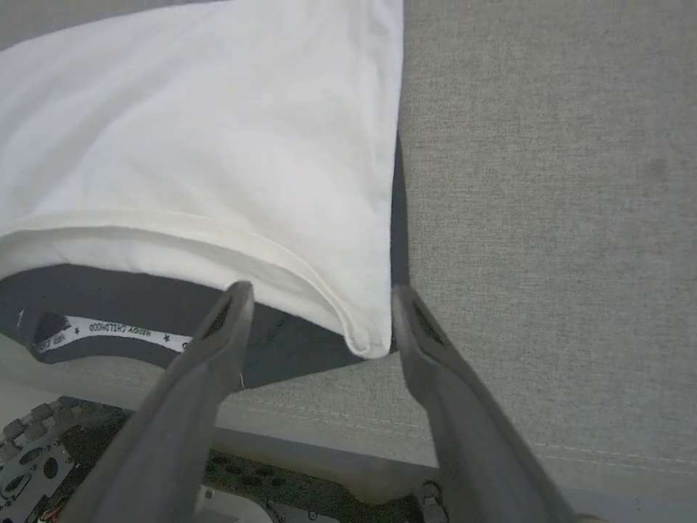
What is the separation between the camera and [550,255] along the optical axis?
155 mm

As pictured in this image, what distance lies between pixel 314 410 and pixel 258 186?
0.11 m

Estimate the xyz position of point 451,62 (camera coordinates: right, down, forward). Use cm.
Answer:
(4.9, -9.5, 17.6)

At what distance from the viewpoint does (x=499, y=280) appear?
15.6 centimetres

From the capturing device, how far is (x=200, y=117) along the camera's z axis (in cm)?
17.4

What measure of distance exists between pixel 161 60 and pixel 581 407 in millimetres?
261

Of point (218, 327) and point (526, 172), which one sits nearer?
point (218, 327)

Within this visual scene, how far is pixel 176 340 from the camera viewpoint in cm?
18.0

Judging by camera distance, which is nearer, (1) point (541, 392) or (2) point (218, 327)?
(2) point (218, 327)

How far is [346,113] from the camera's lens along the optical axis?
0.16 meters

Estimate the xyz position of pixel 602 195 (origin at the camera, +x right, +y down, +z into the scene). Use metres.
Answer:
(0.103, -0.027, 0.155)

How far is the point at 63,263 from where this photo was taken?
0.19 m

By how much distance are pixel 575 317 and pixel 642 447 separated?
51 millimetres

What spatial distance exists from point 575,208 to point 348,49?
121 mm

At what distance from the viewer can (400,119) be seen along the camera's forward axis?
0.572 feet

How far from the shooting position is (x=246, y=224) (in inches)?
6.43

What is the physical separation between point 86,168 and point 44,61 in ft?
0.31

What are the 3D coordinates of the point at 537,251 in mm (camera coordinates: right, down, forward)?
(77, -4, 156)

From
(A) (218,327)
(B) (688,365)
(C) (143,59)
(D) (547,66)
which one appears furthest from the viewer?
(C) (143,59)

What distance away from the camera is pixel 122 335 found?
0.18 metres

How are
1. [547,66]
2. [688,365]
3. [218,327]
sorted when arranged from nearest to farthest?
[218,327], [688,365], [547,66]

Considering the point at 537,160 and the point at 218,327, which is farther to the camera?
the point at 537,160

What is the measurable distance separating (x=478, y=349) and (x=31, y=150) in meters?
0.27
